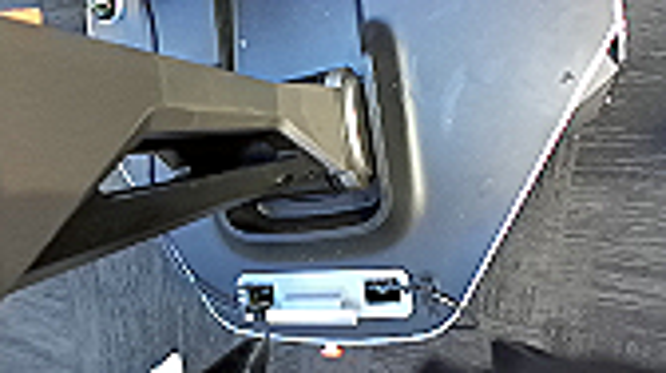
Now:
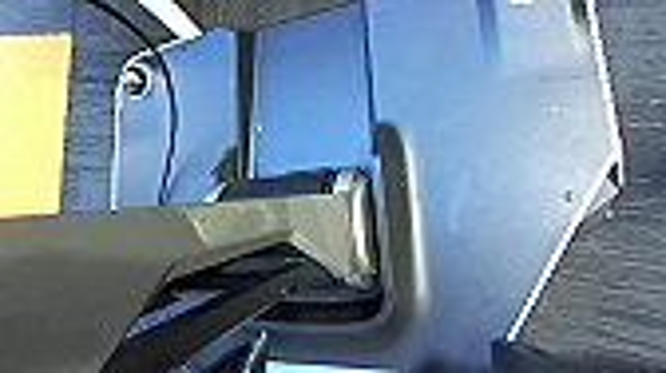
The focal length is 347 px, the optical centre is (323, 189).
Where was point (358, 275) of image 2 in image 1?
[354, 173]
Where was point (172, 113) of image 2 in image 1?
[153, 39]
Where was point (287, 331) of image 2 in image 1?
[289, 241]
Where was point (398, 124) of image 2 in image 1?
[389, 21]
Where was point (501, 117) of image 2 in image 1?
[496, 0]
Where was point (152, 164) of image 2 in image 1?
hidden
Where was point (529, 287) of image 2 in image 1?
[525, 174]
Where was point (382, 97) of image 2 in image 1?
out of view
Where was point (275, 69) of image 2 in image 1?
out of view
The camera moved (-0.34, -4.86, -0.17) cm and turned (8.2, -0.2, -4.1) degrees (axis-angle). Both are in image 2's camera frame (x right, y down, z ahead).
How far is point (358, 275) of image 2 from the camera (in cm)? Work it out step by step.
Same point in image 1: (354, 173)
Lens distortion: small
Corrected for the turn = (354, 173) rotated by (-8.2, 0.2, 4.1) degrees = (355, 225)
Shift in y = 225 - 275 = -50 px
Pixels from centre = 225 - 189 = 36 px
Depth = (focal length * move down - pixels from centre * move ahead) / shift = (347 * (-4.86) - 36 * (-0.17)) / (-50) = (-1686.42 - (-6.12)) / (-50) = -1680.3 / (-50) = 33.6 cm
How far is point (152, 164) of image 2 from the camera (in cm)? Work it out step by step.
Same point in image 1: hidden, so can't triangulate
Depth ≈ 52.8 cm
